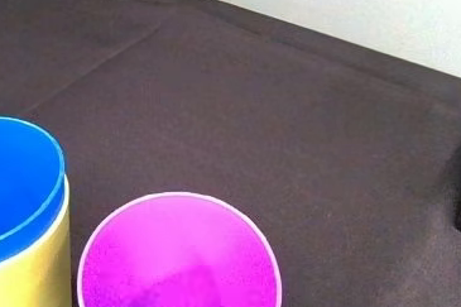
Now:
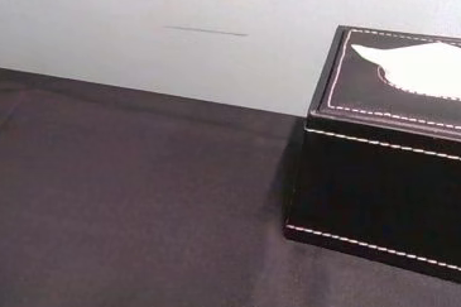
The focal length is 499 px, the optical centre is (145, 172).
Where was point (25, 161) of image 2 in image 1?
[164, 79]
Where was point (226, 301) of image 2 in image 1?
[367, 282]
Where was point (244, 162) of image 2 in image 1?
[416, 129]
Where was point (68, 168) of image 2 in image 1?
[208, 95]
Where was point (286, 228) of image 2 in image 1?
out of view
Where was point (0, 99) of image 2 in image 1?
[148, 11]
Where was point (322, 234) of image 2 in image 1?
out of view
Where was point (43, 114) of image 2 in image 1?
[191, 34]
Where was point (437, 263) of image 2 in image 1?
out of view
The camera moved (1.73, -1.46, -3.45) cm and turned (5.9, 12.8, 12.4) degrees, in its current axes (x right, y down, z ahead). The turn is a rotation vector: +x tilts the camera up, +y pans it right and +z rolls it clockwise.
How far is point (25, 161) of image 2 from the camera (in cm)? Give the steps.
In image 1: (164, 79)
Lens distortion: small
Without the rotation = (164, 79) rotated by (-5.9, -12.8, -12.4) degrees = (38, 140)
Parallax in y = 140 - 161 = -21 px
Pixels from centre = 140 - 172 = -32 px
Depth = (focal length * move down - pixels from centre * move ahead) / parallax = (499 * (-1.46) - (-32) * (-3.45)) / (-21) = (-728.54 - 110.4) / (-21) = -838.94 / (-21) = 39.9 cm
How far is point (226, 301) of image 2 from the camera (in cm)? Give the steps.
In image 1: (367, 282)
Lens distortion: small
Without the rotation = (367, 282) rotated by (-5.9, -12.8, -12.4) degrees = (270, 290)
Parallax in x = 270 - 226 = 44 px
Pixels from centre = 270 - 145 = 125 px
Depth = (focal length * move right - pixels from centre * move ahead) / parallax = (499 * 1.73 - 125 * (-3.45)) / 44 = (863.27 - (-431.25)) / 44 = 1294.52 / 44 = 29.4 cm
